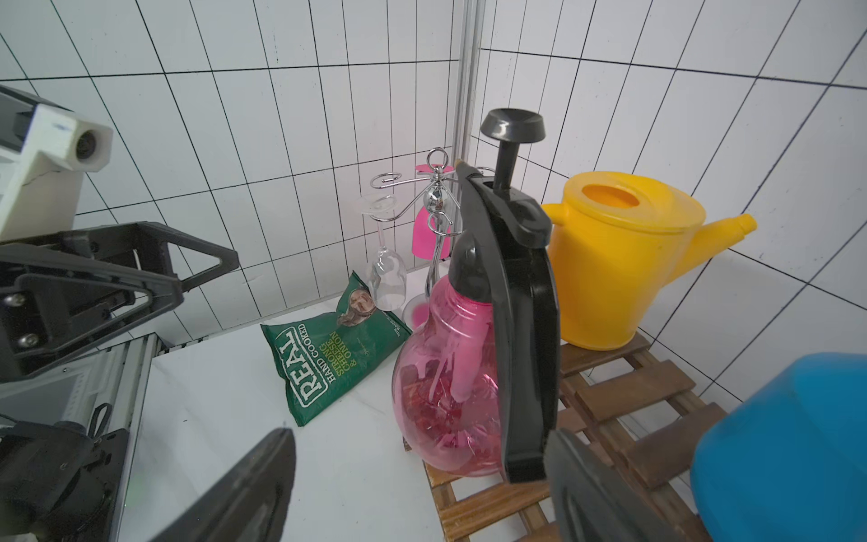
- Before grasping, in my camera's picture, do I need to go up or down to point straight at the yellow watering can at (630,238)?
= up
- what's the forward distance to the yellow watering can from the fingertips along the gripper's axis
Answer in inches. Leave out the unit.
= 5.4
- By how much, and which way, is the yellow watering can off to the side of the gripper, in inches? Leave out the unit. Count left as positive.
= -5.7
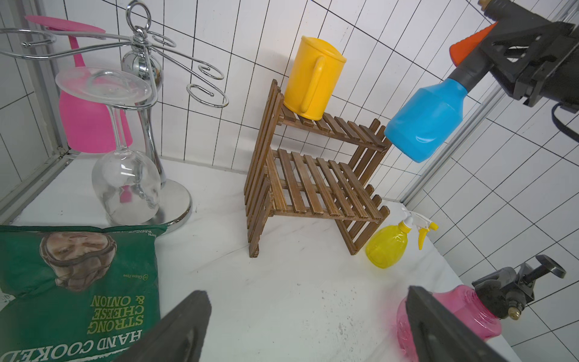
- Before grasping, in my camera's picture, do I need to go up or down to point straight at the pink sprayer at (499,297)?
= down
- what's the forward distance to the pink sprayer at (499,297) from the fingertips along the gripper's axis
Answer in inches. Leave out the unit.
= 5.4
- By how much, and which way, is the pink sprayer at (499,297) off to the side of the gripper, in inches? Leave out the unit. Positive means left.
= -12.0
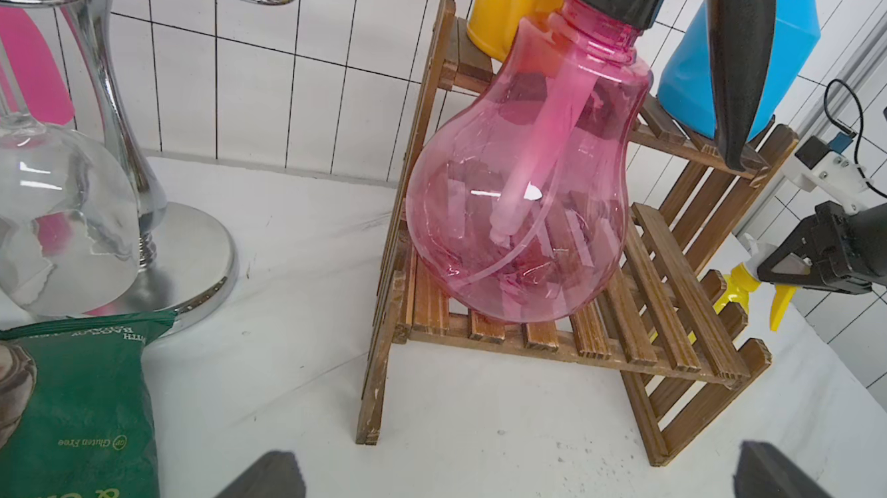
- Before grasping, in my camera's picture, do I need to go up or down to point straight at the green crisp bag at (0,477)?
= down
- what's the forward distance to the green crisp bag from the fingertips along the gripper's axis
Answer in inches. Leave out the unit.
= 3.4
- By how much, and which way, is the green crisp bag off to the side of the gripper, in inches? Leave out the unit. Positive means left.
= 10.2
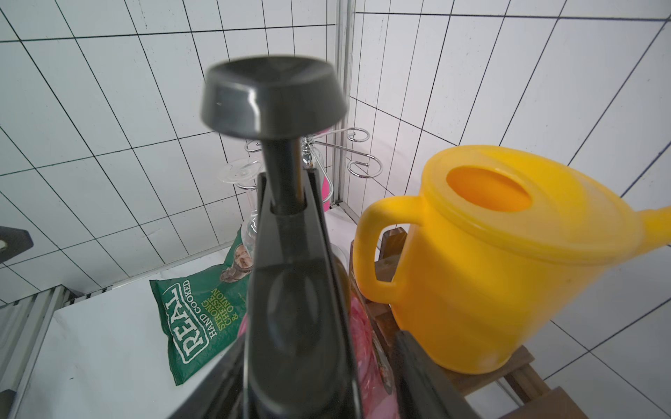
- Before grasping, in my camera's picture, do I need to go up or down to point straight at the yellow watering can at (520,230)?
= up
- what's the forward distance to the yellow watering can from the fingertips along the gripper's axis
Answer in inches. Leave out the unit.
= 1.0
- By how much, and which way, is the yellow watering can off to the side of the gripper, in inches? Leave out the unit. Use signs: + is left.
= -3.3
